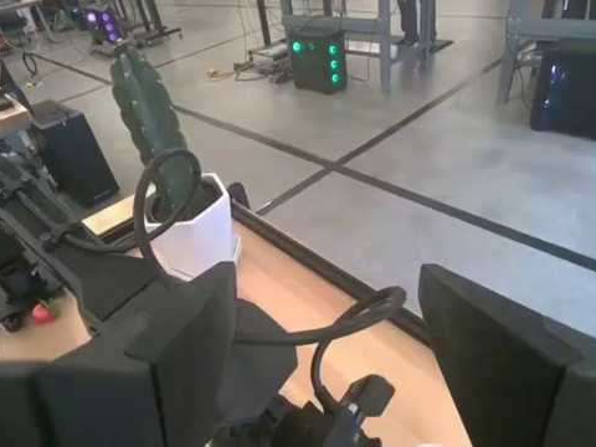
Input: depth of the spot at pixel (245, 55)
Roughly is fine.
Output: 483 centimeters
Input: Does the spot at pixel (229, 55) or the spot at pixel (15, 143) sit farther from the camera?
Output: the spot at pixel (229, 55)
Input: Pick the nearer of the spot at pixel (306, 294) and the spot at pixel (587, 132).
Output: the spot at pixel (306, 294)
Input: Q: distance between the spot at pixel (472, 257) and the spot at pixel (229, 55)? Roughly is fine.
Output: 425 centimeters
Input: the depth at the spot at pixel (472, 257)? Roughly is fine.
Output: 174 centimeters
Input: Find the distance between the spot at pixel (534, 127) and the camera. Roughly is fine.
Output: 256 centimeters
